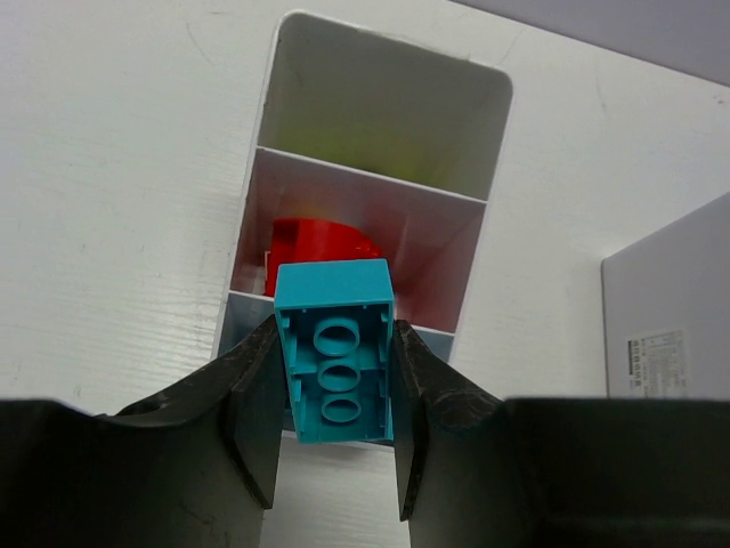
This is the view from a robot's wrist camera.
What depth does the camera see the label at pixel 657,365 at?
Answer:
25.6 centimetres.
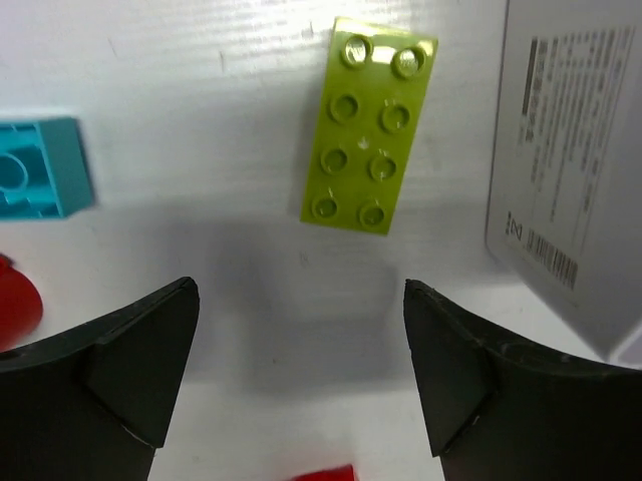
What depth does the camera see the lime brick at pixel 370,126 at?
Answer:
12.3 centimetres.
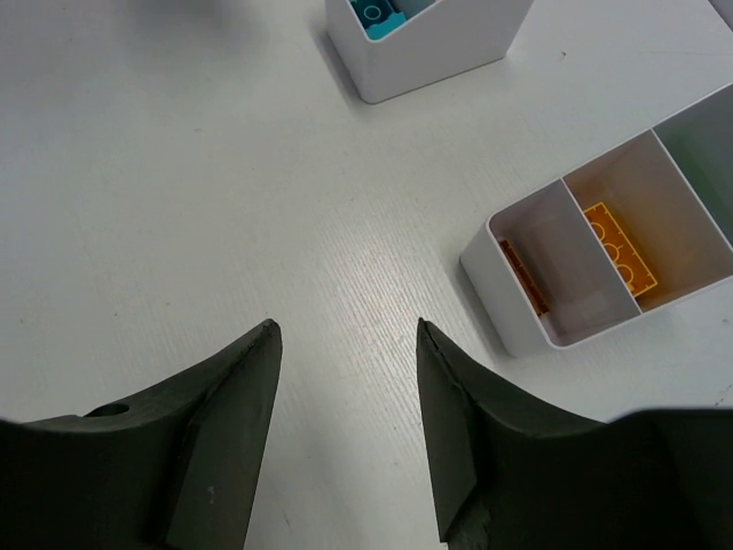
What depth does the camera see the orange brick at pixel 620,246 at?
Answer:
29.1 centimetres.
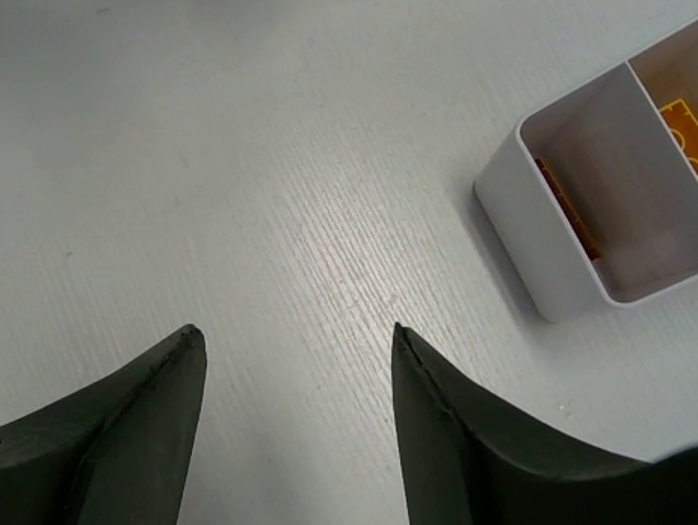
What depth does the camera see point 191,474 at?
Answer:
28.7 centimetres.
